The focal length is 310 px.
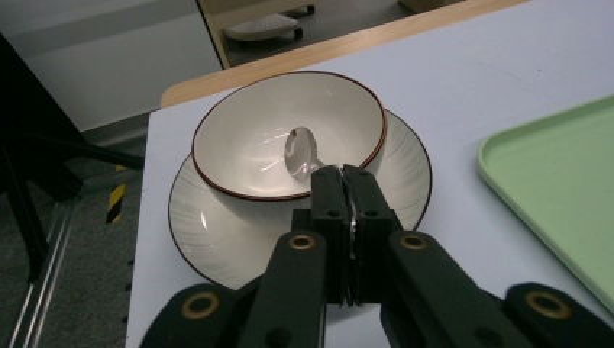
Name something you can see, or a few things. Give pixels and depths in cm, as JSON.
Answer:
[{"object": "bowl", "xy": [239, 137], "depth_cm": 21.3}, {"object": "spoon", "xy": [301, 148], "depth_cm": 20.9}, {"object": "plate", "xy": [217, 245], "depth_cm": 20.4}]

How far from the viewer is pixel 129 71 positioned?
1.174 m

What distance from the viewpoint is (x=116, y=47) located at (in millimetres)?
1110

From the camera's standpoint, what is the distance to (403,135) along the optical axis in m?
0.226

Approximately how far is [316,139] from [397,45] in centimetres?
22.0

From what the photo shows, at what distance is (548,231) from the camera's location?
18.6 cm

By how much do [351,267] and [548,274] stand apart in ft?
0.502

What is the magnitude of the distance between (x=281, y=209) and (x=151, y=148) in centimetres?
21.4

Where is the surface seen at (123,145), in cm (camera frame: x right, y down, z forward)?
(-76.4, -11.5, 130.8)

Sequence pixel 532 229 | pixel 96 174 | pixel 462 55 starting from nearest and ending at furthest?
pixel 532 229
pixel 462 55
pixel 96 174

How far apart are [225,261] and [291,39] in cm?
165.9

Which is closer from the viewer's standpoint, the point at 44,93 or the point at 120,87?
the point at 44,93

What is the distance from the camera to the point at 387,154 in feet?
0.769

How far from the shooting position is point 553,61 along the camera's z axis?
0.304 meters

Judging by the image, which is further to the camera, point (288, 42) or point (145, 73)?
point (288, 42)

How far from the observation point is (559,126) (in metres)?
0.242

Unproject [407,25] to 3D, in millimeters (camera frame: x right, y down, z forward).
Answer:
(144, -209, 440)

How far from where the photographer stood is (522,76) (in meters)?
0.296
